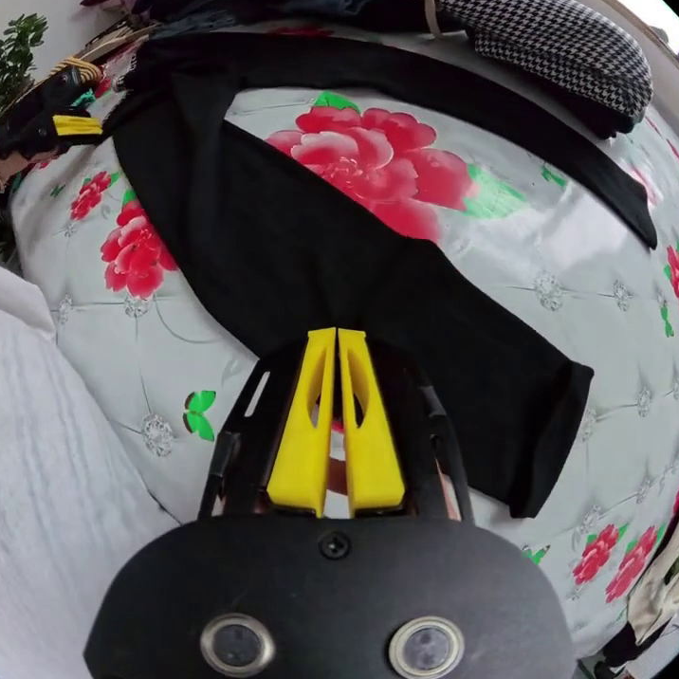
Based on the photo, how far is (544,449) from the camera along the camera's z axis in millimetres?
153

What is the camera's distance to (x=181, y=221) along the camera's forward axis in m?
0.19

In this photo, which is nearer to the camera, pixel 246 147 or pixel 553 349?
pixel 553 349

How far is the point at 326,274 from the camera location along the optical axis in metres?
0.18

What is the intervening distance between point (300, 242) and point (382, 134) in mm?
141

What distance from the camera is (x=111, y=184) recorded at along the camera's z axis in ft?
0.70

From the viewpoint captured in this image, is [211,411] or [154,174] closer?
[211,411]

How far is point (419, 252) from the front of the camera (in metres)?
0.18

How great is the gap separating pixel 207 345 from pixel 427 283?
0.16 metres

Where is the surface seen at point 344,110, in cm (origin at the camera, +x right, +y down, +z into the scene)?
(0.9, -23.2, 21.1)

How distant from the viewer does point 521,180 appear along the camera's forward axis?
0.639ft

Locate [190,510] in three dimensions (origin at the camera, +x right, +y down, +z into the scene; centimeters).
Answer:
(-11.1, 13.0, 15.7)

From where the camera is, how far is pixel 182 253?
18.8cm

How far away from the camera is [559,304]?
176 millimetres

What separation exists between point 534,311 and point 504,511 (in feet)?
0.50

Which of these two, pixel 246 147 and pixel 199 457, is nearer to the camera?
pixel 199 457

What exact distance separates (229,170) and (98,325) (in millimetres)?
187

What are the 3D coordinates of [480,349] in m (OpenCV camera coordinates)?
(0.097, 0.007, 0.170)

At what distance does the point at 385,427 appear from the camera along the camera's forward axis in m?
0.07

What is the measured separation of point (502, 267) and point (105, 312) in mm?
338

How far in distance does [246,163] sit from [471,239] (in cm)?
20.3
